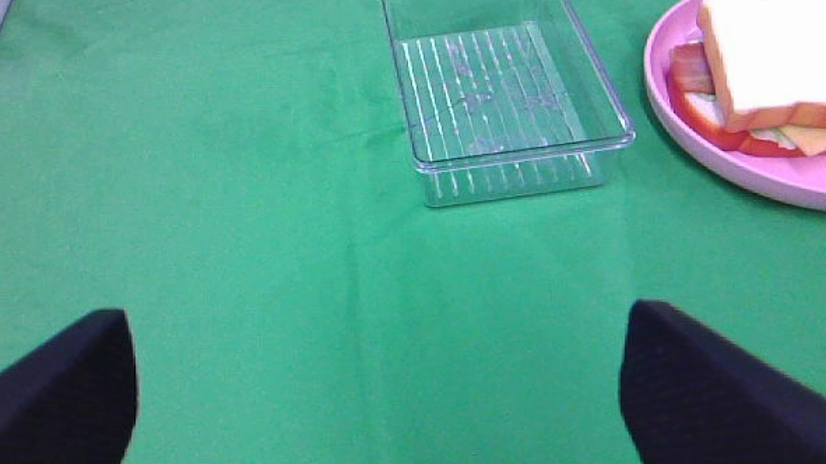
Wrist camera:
How distant is the round pink plate at (790, 180) from the gripper fingertips, in inches? Use a full sentence.
The straight-line distance between the gripper tips and the round pink plate at (790, 180) is 14.8 inches.

Moving forward 6 inches along where it's aimed, does the hand stay short of the white bread slice at (765, 42)?
yes

In this picture, the white bread slice at (765, 42) is left of the gripper or right? Use a full sentence.
The white bread slice at (765, 42) lies to the gripper's right.

